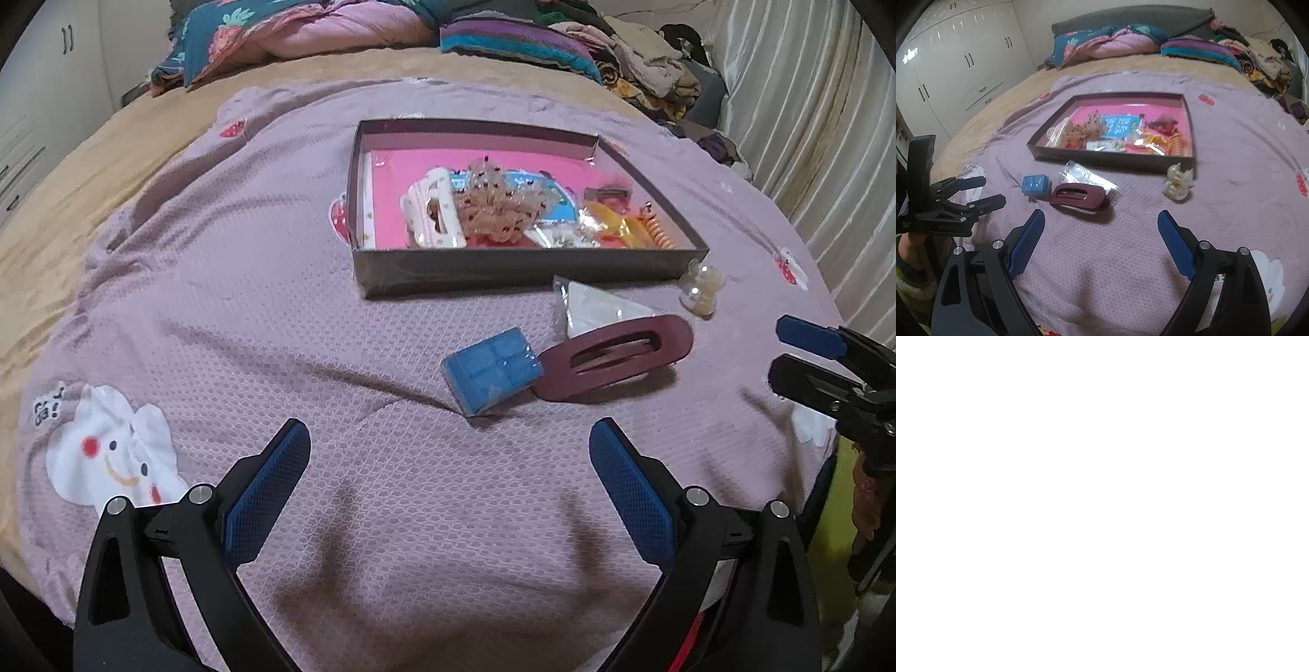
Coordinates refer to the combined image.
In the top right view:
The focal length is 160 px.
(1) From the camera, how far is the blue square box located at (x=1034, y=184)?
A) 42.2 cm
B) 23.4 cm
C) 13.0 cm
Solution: B)
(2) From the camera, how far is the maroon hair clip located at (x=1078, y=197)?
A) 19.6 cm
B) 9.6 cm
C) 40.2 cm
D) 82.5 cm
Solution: A)
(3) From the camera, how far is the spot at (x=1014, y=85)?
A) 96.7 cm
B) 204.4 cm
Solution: B)
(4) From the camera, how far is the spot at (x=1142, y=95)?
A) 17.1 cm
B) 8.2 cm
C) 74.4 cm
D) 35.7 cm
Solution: D)
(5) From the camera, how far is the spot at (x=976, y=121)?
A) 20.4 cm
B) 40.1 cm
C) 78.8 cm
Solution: C)
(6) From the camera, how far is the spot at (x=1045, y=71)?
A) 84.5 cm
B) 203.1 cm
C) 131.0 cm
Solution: C)
